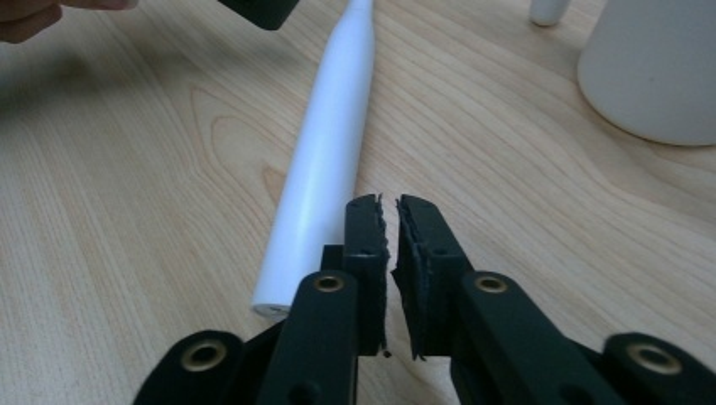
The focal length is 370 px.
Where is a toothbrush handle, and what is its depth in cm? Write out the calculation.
Position in the image: (326, 169)
Edge pixels: (295, 151), (356, 168)
Span in pixels = sqrt((356 - 295)^2 + (168 - 151)^2) = 63 px
True span: about 2.3 cm
Depth = focal length * true span / span in pixels = 370 * 2.3 / 63 = 13.5 cm
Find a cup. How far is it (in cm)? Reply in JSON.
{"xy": [656, 68], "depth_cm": 12.6}
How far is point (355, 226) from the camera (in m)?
0.083
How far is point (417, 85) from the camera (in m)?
0.174
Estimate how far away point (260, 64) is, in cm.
19.2
